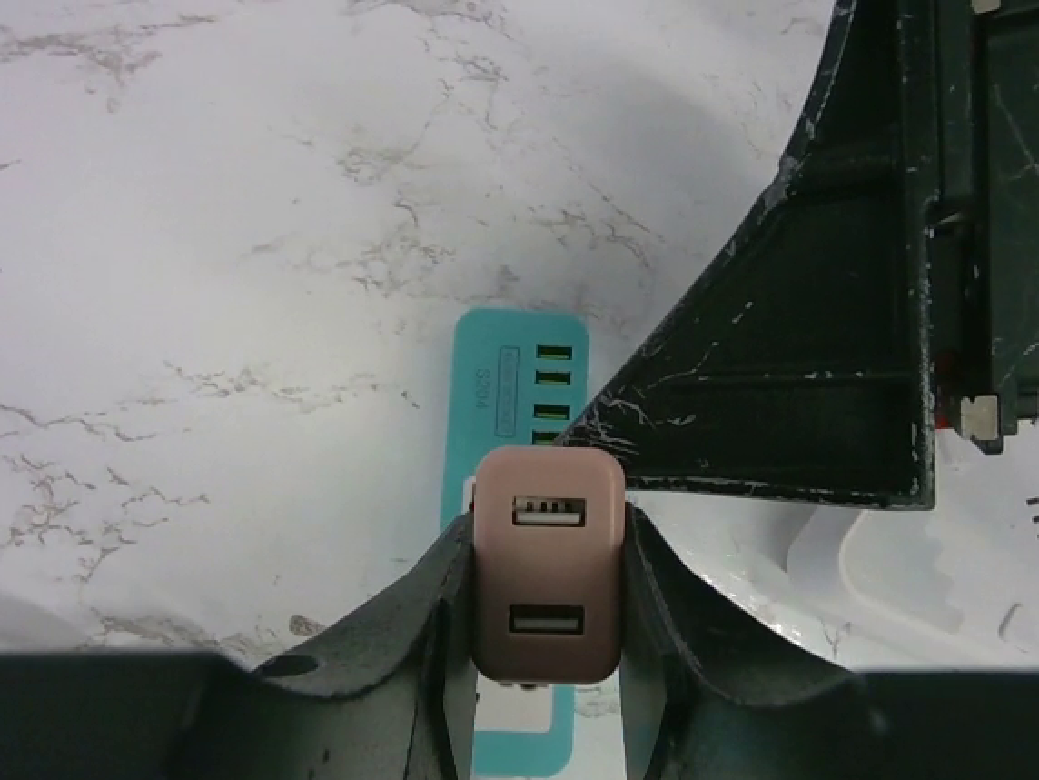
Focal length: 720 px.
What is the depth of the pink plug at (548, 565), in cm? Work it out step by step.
Real span ≈ 3.8 cm
Edges: (548, 448), (548, 682)
Span in pixels = 682 - 448 = 234 px
Distance from the camera = focal length * real span / span in pixels = 720 * 3.8 / 234 = 11.7 cm
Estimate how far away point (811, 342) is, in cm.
13.9
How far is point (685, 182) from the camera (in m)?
0.304
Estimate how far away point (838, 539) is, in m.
0.232
